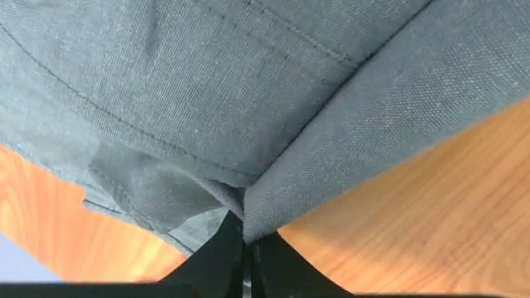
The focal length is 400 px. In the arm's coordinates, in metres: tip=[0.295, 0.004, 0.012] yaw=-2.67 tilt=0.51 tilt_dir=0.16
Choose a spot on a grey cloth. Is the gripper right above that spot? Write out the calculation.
Grey cloth: at (198, 67)
Spot straight below the gripper: (252, 209)
Offset right in the picture ~ -0.009 m
Offset up in the picture ~ 0.064 m
Picture right, in the arm's axes = (cos(yaw), sin(yaw)) = (cos(-2.67), sin(-2.67)) = (-0.891, -0.454)
Picture up, in the arm's axes = (-sin(yaw), cos(yaw)) = (0.454, -0.891)
Move = offset right * picture right + offset up * picture up = -0.009 * (-0.891, -0.454) + 0.064 * (0.454, -0.891) = (0.037, -0.053) m
New position = tip + move = (0.295, 0.004) + (0.037, -0.053) = (0.332, -0.049) m
Length of the move = sqrt(0.037**2 + (-0.053)**2) = 0.065 m
Lined up (within 0.02 m)? 0.065 >= 0.02, so no
